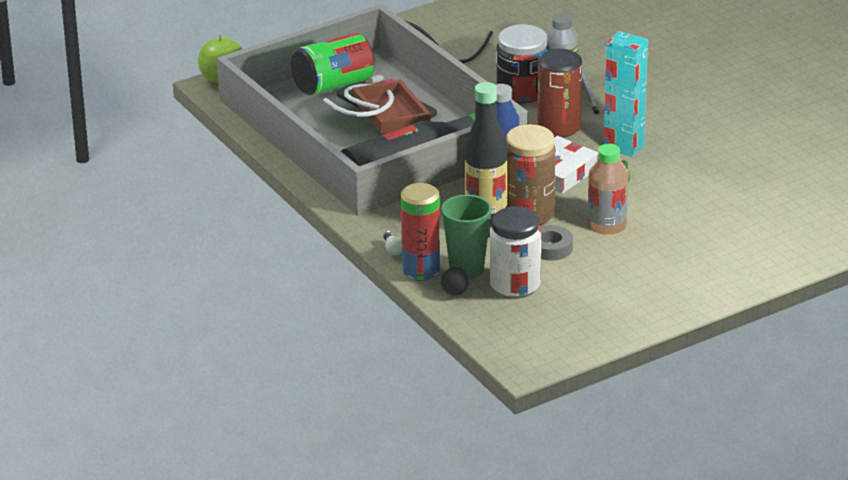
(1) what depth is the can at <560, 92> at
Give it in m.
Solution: 4.23 m
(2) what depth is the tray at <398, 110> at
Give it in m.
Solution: 4.26 m
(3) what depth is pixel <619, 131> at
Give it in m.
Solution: 4.21 m
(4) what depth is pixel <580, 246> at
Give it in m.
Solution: 4.03 m
